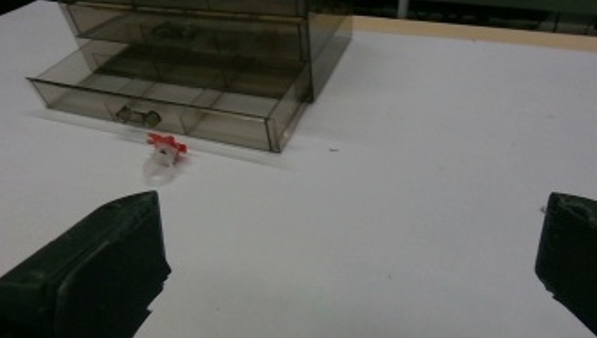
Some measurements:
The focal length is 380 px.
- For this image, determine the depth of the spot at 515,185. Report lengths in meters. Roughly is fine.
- 0.23 meters.
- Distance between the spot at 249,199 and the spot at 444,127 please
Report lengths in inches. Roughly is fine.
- roughly 6 inches
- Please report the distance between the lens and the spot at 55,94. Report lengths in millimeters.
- Roughly 327 millimeters.
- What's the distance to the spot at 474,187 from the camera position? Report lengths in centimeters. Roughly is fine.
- Roughly 23 centimeters.
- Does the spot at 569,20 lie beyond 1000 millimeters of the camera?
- yes
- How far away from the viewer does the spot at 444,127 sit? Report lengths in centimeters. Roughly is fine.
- Depth: 28 centimeters.
